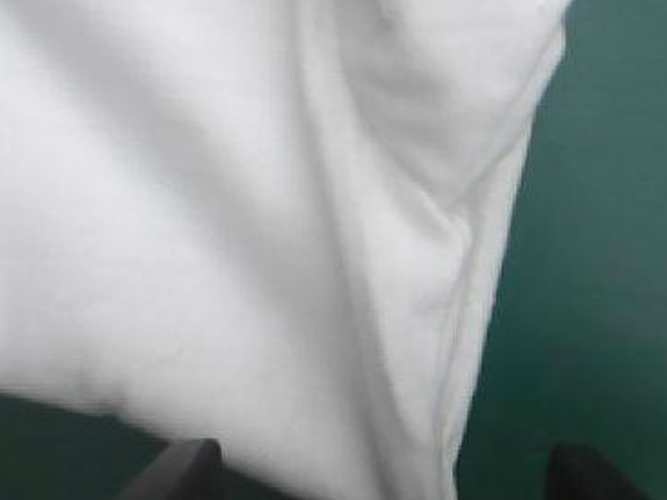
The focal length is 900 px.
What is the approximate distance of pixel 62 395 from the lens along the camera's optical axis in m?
0.16

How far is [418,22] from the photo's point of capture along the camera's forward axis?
12.5cm

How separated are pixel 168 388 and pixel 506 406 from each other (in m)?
0.06

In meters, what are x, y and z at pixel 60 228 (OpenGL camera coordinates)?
(-0.047, 0.004, -0.157)

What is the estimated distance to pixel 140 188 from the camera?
6.19 inches

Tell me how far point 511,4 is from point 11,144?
88 mm

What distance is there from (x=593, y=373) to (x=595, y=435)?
0.035ft

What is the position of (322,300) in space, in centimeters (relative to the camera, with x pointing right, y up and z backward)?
(-0.2, -0.9, -15.5)

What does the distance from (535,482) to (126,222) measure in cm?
8.3

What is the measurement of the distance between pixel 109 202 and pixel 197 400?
1.48 inches

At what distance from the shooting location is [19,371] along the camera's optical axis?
0.16 m

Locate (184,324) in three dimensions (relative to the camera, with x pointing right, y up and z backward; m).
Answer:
(-0.026, -0.013, -0.158)

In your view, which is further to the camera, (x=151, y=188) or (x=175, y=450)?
(x=151, y=188)

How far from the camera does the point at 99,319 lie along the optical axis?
6.22 inches

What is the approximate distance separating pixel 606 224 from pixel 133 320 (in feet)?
0.27

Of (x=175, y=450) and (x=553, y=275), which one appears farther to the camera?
(x=553, y=275)

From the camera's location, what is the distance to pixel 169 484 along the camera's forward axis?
103 millimetres

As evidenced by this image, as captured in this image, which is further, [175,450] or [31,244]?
[31,244]

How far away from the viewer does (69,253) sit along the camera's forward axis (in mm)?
157

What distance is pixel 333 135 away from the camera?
0.15 metres

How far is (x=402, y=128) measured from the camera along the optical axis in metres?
0.14
